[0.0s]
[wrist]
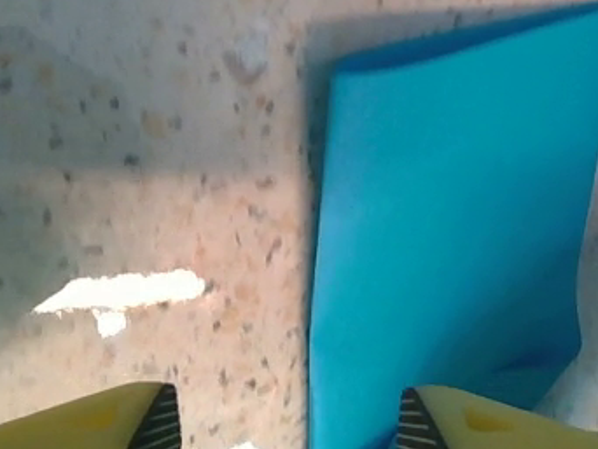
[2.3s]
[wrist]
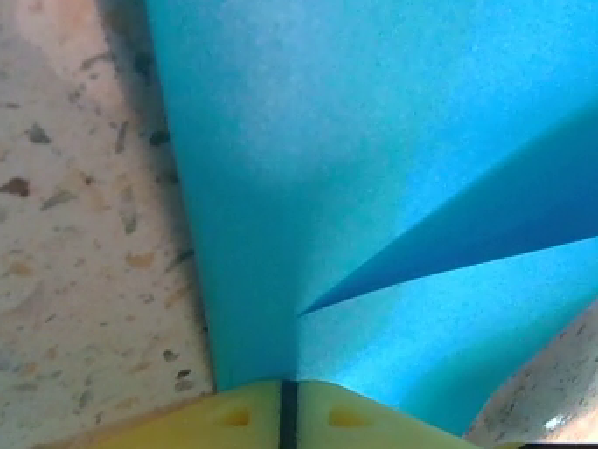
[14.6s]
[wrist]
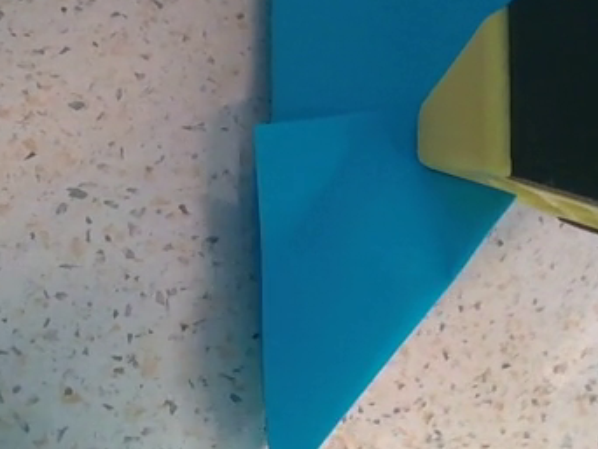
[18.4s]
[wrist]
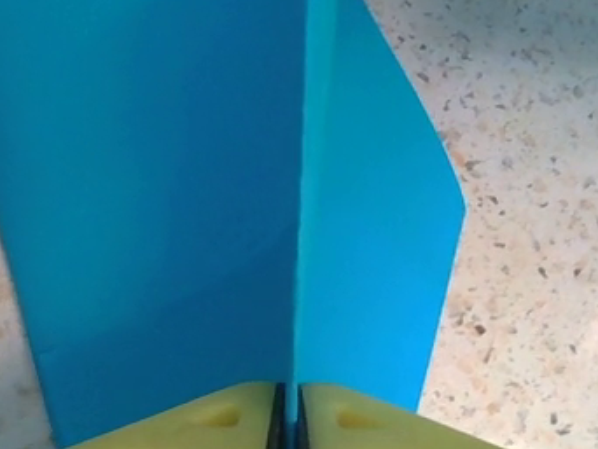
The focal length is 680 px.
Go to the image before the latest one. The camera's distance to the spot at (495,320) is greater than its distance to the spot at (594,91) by 10.3 centimeters.
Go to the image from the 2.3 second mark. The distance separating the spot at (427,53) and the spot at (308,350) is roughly 4.2 centimeters.
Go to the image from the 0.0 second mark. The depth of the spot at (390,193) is 13.6 centimeters.
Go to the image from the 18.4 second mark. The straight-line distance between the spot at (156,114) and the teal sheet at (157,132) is 0.4 centimeters.
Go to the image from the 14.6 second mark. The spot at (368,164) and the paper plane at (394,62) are 3.7 centimeters apart.
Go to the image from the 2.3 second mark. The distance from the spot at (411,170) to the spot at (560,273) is 5.5 centimeters.
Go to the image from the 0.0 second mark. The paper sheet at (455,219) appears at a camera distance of 15.2 centimeters.
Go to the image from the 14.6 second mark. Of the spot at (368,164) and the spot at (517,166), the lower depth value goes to the spot at (517,166).
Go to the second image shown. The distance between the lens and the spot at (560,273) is 12.9 centimeters.
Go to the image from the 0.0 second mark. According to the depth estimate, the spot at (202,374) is 12.9 centimeters from the camera.
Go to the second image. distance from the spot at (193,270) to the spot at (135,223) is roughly 1.1 centimeters
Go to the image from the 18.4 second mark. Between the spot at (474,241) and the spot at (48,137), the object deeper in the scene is the spot at (474,241).
